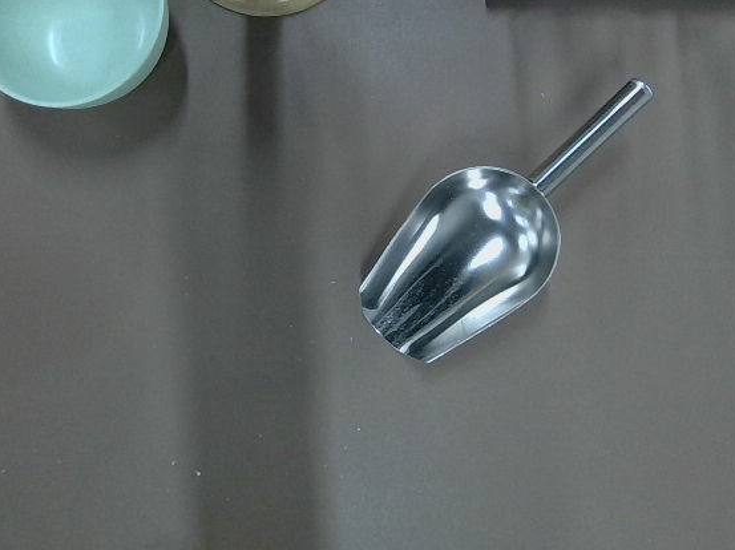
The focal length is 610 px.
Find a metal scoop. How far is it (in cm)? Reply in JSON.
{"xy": [475, 251], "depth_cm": 41.7}
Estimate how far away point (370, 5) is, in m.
0.451
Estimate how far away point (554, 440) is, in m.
0.435
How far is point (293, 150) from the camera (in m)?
0.446
